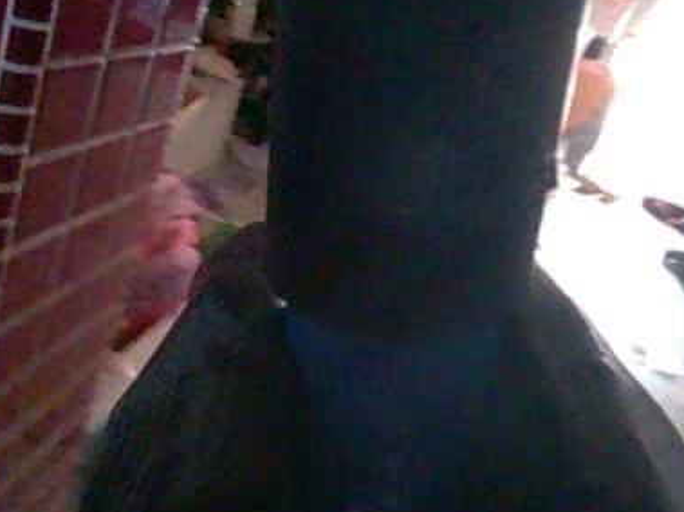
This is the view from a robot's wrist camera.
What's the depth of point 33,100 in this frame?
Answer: around 30.5 centimetres
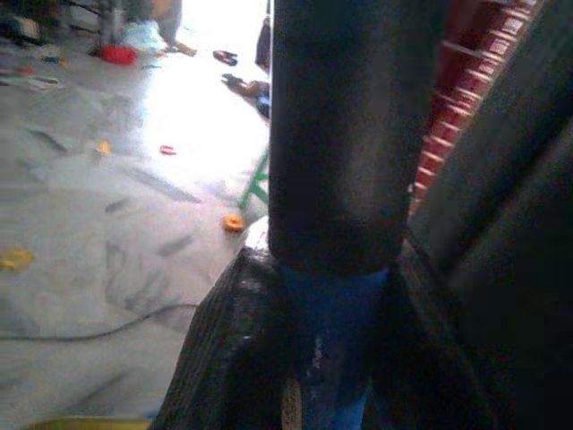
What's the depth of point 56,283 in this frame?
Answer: around 95.0 centimetres
